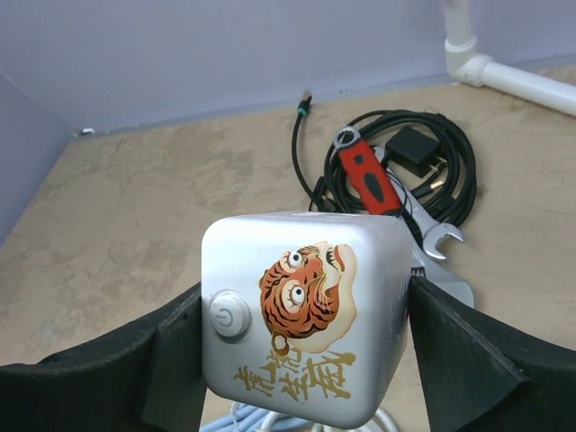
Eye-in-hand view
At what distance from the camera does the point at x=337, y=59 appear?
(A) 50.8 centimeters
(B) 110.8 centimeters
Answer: A
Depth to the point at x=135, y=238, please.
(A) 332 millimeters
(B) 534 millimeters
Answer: B
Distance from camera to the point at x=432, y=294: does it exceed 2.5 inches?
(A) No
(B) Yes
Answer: B
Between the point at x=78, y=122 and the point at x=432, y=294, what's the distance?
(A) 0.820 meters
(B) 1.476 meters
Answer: A
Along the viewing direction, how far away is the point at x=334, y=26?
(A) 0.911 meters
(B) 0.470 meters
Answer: B
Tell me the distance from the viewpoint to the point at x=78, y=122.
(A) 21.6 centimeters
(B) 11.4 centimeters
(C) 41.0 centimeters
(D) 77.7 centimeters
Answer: D
